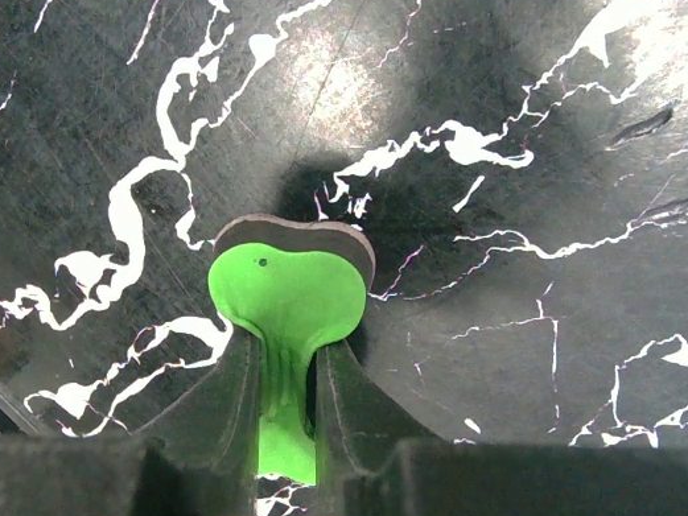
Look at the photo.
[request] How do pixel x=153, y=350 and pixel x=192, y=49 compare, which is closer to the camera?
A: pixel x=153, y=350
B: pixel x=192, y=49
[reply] B
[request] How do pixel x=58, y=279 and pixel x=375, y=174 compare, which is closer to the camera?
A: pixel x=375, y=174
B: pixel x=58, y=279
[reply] A
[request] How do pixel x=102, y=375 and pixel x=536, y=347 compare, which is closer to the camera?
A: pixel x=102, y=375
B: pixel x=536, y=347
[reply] B
